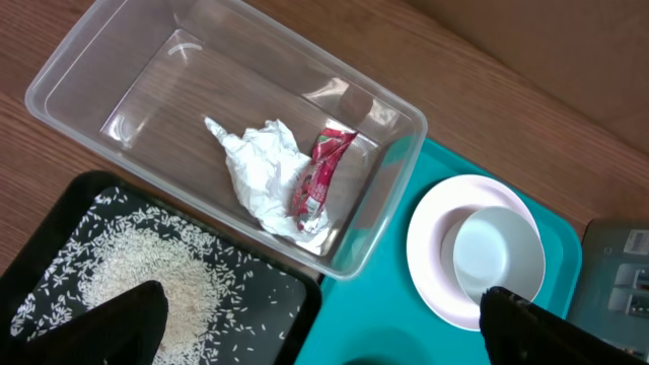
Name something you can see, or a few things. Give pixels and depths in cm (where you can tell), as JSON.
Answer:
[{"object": "crumpled white tissue", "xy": [259, 167], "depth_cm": 34.0}, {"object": "red wrapper", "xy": [319, 176], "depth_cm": 36.1}, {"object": "clear tub", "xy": [153, 92]}]

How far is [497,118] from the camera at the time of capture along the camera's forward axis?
1.543ft

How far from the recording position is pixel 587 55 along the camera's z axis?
408mm

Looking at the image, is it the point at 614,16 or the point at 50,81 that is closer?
the point at 50,81

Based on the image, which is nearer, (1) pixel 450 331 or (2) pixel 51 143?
(2) pixel 51 143

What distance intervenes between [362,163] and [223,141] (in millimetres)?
169

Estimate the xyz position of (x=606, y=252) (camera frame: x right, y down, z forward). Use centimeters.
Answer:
(37.1, 9.1, 42.9)

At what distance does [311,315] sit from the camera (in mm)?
362

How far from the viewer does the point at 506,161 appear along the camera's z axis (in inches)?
18.16

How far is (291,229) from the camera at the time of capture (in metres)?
0.358

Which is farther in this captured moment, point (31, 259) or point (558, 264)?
point (558, 264)

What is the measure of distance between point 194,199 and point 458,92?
14.95 inches

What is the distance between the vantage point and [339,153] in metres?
0.385

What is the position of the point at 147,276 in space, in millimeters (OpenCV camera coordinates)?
(-187, 97, 343)

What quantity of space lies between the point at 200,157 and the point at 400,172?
22.3cm

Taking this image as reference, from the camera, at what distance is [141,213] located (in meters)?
0.353

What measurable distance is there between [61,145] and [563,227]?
0.625m

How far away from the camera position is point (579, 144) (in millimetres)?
495
